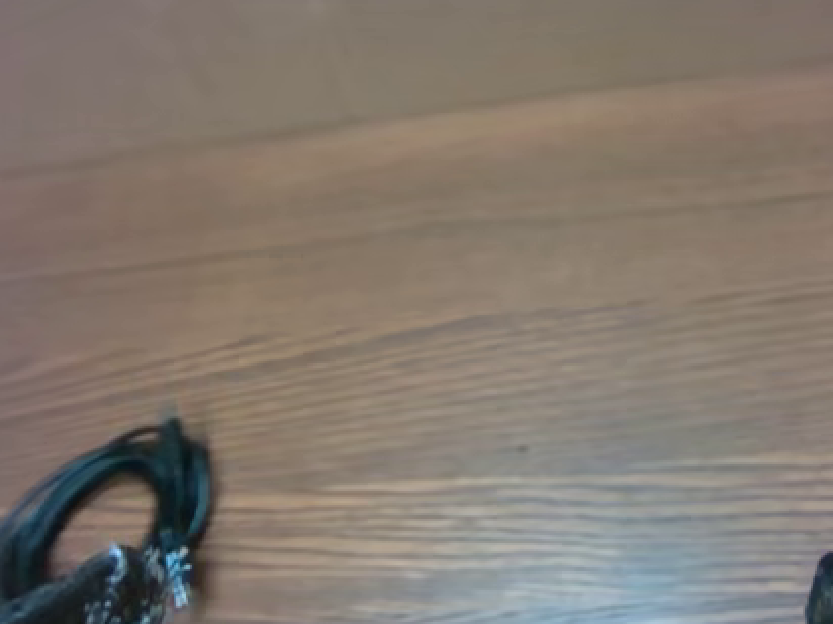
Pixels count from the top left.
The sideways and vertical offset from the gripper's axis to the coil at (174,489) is 18.1 centimeters left and 15.8 centimeters down.
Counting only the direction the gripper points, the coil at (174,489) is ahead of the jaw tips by 23.0 centimeters.
